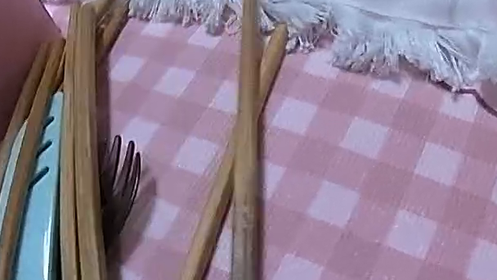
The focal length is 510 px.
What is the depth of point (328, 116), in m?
0.158
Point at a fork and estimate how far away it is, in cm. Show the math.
Pixel: (119, 179)
Edges: (121, 137), (121, 235)
Apparent size = 235 - 137 = 98 px
Real size: about 3.2 cm
Depth = focal length * real size / apparent size = 510 * 3.2 / 98 = 16.7 cm
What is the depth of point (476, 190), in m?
0.138
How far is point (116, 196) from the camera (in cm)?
15.3
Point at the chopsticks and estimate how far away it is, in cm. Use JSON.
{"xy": [244, 232], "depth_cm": 14.3}
